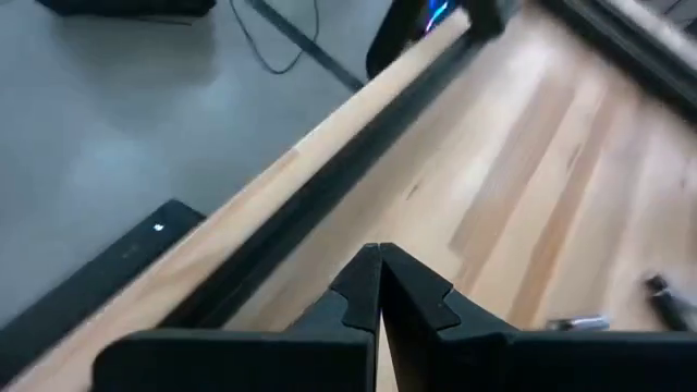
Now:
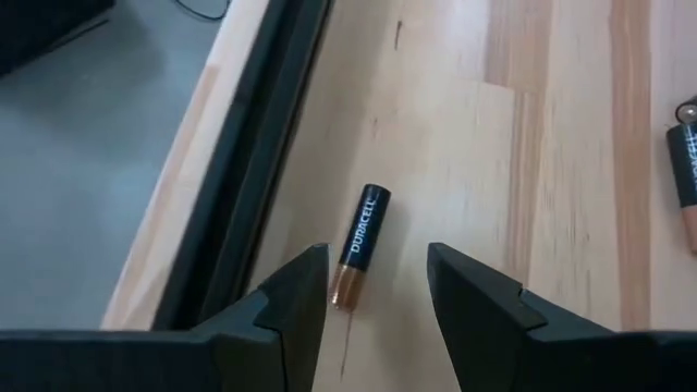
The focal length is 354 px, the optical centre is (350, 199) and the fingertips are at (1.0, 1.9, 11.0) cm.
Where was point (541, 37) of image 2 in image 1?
[493, 237]
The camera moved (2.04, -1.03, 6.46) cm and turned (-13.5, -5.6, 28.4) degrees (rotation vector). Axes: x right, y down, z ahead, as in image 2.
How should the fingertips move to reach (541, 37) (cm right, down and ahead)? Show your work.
Same point in image 1: (493, 237)
Lens distortion: small
With the camera's turn undone = (493, 237) rotated by (13.5, 5.6, -28.4) degrees = (518, 69)
Parallax in y = 69 - 37 = 32 px
Pixels from centre = 69 - 199 = -130 px
Depth = (focal length * move down - pixels from centre * move ahead) / parallax = (354 * (-1.03) - (-130) * 6.46) / 32 = (-364.62 - (-839.8)) / 32 = 475.18 / 32 = 14.8 cm
Right of the camera = (x - centre x) * depth / focal length = (541 - 350) * 14.8 / 354 = 8.0 cm
Down from the camera = (y - centre y) * depth / focal length = (37 - 199) * 14.8 / 354 = -6.8 cm
From the fingertips = (right, down, depth) - fingertips = (8.0, -6.8, 14.8) - (1.0, 1.9, 11.0) = (7.0, -8.7, 3.8) cm
Would closing now pinch that exact spot? no
